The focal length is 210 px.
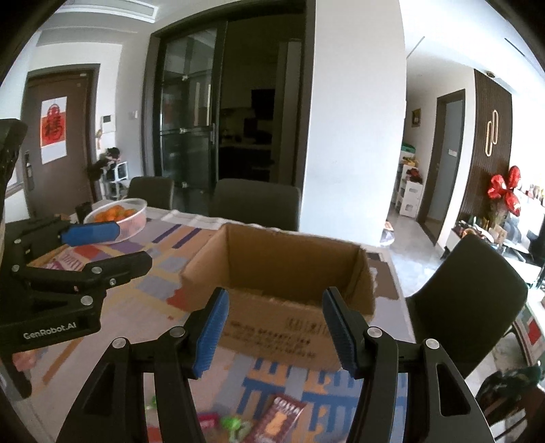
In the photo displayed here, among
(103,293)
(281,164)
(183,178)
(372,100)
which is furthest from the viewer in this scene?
(183,178)

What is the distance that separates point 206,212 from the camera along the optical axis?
1837 mm

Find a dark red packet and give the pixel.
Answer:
[278, 421]

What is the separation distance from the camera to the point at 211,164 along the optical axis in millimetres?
1576

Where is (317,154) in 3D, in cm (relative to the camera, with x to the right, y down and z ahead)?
(26.1, -50.1, 122.4)

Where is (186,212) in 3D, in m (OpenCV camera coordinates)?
(-0.872, -0.220, 1.909)

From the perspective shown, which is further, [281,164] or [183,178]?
[183,178]

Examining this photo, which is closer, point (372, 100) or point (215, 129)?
point (372, 100)

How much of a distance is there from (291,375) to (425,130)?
3.913m

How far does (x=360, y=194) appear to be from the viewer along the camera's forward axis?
1259 mm

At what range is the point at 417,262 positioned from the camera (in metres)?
1.832

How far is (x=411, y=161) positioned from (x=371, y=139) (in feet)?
8.870

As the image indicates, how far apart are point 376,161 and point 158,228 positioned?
1.216m

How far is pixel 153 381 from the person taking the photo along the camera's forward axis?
0.214 m

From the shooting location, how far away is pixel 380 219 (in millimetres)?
1291

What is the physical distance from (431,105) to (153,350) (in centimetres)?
394.8

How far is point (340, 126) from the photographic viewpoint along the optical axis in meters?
1.109

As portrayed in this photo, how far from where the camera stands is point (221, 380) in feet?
0.791
